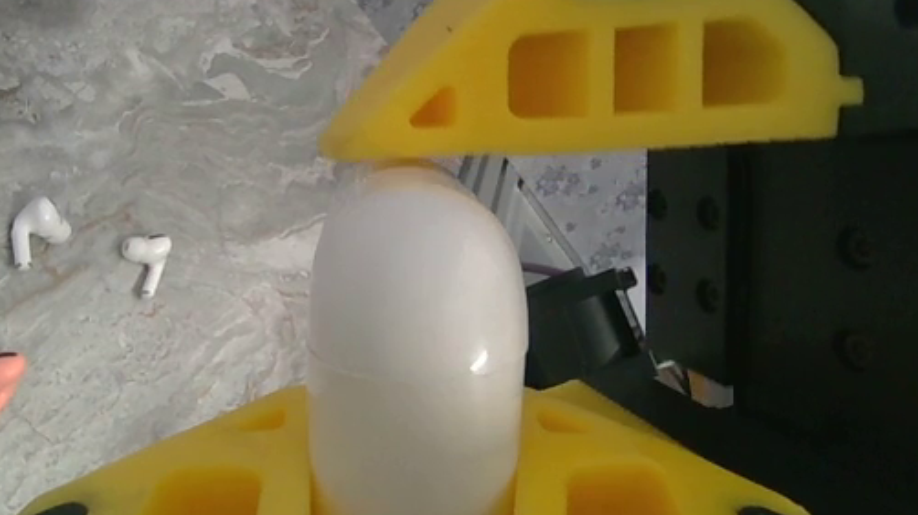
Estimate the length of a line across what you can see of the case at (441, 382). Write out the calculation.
True size ≈ 2.0 cm
Edge pixels: (308, 382), (522, 382)
Apparent size = 522 - 308 = 214 px
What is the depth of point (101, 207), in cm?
34.8
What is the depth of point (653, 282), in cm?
15.6
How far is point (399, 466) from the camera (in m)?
0.06
